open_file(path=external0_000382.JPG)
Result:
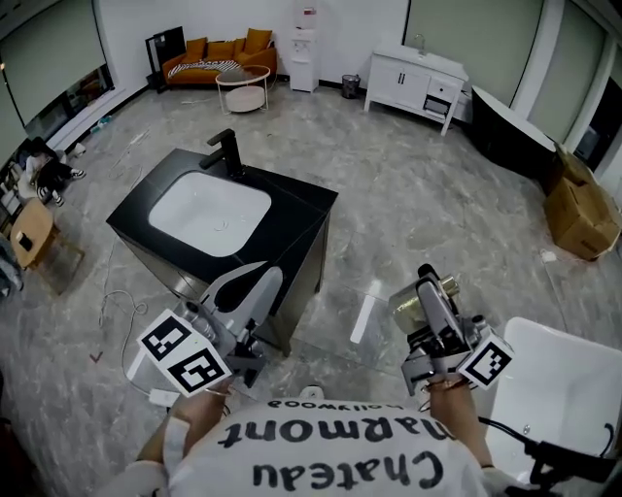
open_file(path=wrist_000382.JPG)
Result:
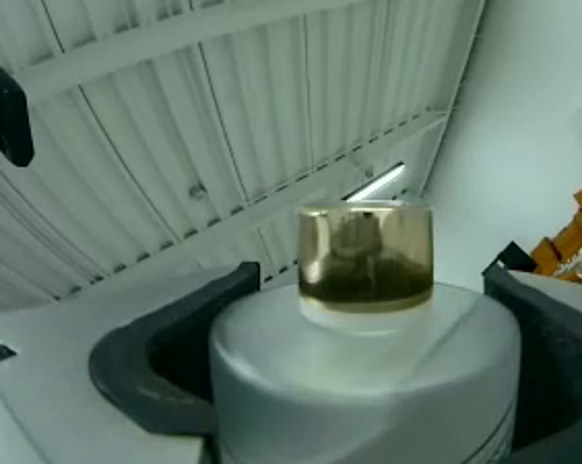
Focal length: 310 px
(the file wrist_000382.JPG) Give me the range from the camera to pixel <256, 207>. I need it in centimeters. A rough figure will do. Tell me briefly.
Maybe 314 centimeters.
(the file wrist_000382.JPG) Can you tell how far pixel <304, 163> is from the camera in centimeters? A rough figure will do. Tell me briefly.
It's 308 centimeters away.
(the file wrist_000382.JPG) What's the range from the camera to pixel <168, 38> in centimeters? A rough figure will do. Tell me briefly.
Looks like 137 centimeters.
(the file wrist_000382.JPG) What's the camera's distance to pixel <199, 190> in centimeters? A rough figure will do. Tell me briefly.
Roughly 264 centimeters.
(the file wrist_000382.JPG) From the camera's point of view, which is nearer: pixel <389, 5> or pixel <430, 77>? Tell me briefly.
Pixel <389, 5>.
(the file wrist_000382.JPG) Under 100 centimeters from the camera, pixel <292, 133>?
No.
